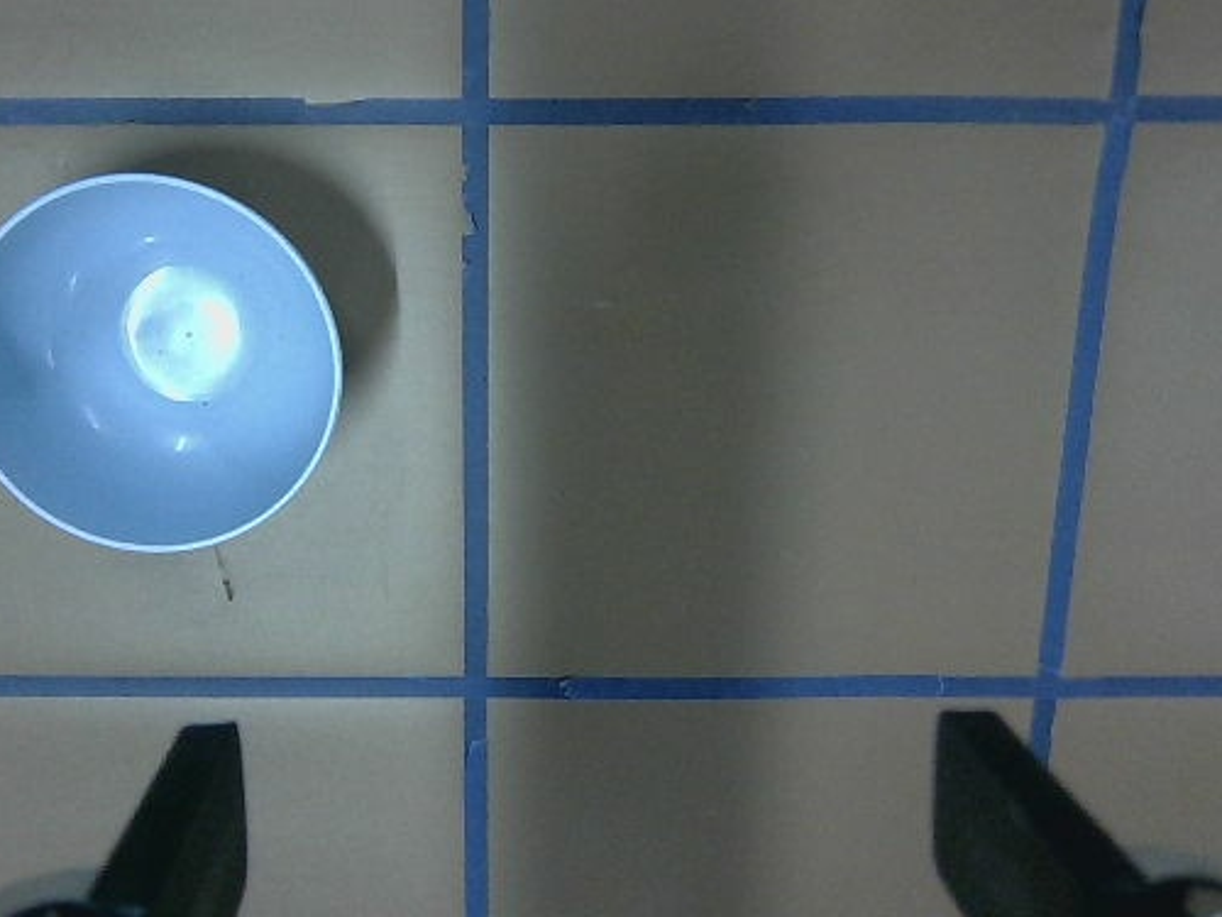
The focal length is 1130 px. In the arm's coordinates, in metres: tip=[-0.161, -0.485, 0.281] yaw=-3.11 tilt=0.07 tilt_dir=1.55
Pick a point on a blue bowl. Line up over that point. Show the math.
Blue bowl: at (147, 341)
Spot straight below the gripper: (532, 347)
Offset right in the picture: about -0.151 m
Offset up in the picture: about 0.006 m
Picture right, in the arm's axes = (cos(yaw), sin(yaw)) = (cos(-3.11), sin(-3.11)) = (-1.000, -0.032)
Picture up, in the arm's axes = (-sin(yaw), cos(yaw)) = (0.032, -1.000)
Move = offset right * picture right + offset up * picture up = -0.151 * (-1.000, -0.032) + 0.006 * (0.032, -1.000) = (0.151, -0.001) m
New position = tip + move = (-0.161, -0.485) + (0.151, -0.001) = (-0.010, -0.486) m
Distance to move = sqrt(0.151^2 + (-0.001)^2) = 0.151 m
Lined up before the move (within 0.02 m)? 0.151 >= 0.02, so no
